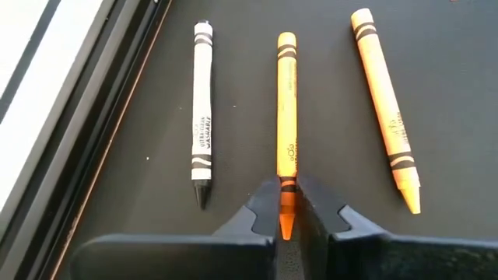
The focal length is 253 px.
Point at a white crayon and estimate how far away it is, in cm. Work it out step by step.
Pixel: (201, 109)
Opposite edges: (201, 208), (202, 20)
Span in the image = √((202 - 201)² + (208 - 20)²) = 188 px
Real span ≈ 9.0 cm
Distance from the camera = focal length × real span / span in the image = 253 × 9.0 / 188 = 12.1 cm
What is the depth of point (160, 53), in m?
0.131
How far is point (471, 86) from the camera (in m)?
0.108
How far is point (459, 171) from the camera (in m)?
0.100
